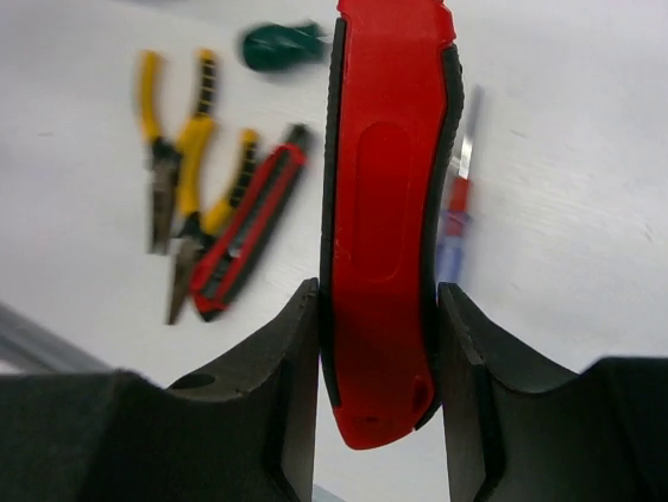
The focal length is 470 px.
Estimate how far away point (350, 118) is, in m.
0.12
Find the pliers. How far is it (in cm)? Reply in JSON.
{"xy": [168, 156], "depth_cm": 36.2}
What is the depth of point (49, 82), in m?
0.42
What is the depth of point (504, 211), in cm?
29.9
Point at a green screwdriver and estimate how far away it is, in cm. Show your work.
Position in the image: (270, 46)
Opposite edges: (241, 48), (324, 46)
Size in pixels = √((324 − 241)² + (48 − 46)²) = 83 px
Physical size ≈ 5.9 cm
Distance = focal length × physical size ÷ size in pixels = 470 × 5.9 ÷ 83 = 33.4 cm
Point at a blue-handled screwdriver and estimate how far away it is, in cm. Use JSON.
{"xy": [449, 249], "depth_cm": 29.2}
